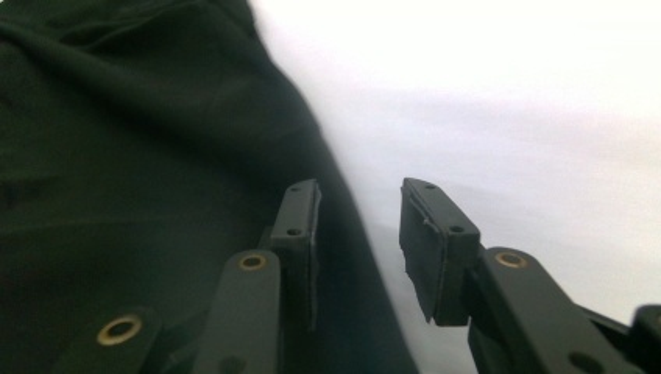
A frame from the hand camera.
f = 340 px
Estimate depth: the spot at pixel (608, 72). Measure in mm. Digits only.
149

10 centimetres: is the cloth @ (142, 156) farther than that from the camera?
Yes.

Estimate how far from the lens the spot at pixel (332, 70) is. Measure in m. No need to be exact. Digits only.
0.19

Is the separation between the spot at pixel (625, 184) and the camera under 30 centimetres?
Yes.

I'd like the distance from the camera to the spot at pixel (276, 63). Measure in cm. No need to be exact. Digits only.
20

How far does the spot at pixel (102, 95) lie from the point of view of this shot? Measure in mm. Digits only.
190

